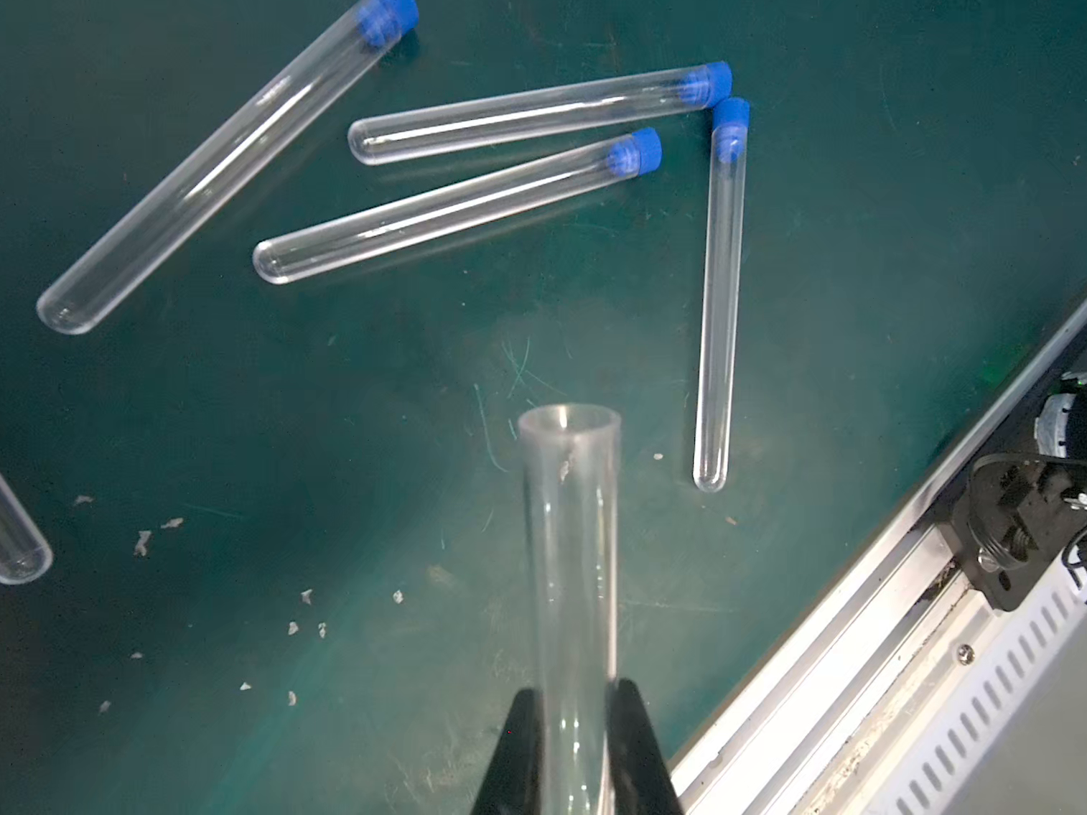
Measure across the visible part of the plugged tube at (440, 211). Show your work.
Actual size ≈ 16.0 cm
Opposite edges: (254, 268), (659, 146)
Size in pixels = sqrt((659 - 254)^2 + (268 - 146)^2) = 423 px
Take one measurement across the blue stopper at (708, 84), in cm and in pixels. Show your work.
Actual size ≈ 2.4 cm
Opposite edges: (678, 95), (732, 77)
Size in pixels = sqrt((732 - 678)^2 + (95 - 77)^2) = 57 px
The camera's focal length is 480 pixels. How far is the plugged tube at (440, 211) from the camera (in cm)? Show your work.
Distance from the camera = focal length * actual size / size in pixels = 480 * 16.0 / 423 = 18.2 cm
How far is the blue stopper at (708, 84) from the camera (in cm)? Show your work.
Distance from the camera = focal length * actual size / size in pixels = 480 * 2.4 / 57 = 20.2 cm
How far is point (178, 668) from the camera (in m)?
0.162
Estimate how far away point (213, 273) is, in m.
0.165
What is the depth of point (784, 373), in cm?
22.6
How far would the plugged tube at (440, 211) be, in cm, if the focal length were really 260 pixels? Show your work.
Distance from the camera = focal length * actual size / size in pixels = 260 * 16.0 / 423 = 9.8 cm
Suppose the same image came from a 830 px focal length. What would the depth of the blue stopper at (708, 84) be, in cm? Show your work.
Distance from the camera = focal length * actual size / size in pixels = 830 * 2.4 / 57 = 34.9 cm
